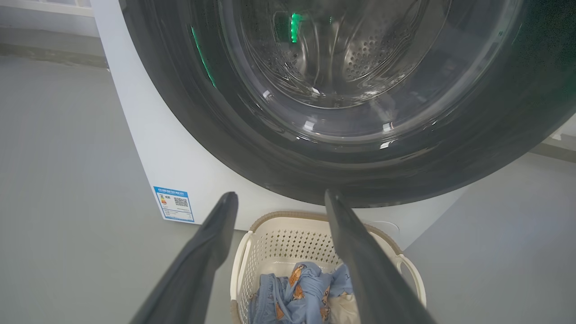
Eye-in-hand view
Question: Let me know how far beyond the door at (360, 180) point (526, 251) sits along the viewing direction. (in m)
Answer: The depth offset of point (526, 251) relative to the door at (360, 180) is 0.26 m.

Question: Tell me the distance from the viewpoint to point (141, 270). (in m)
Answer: Point (141, 270) has a depth from the camera of 0.43 m.

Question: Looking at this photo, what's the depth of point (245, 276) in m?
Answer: The camera depth at point (245, 276) is 0.36 m.

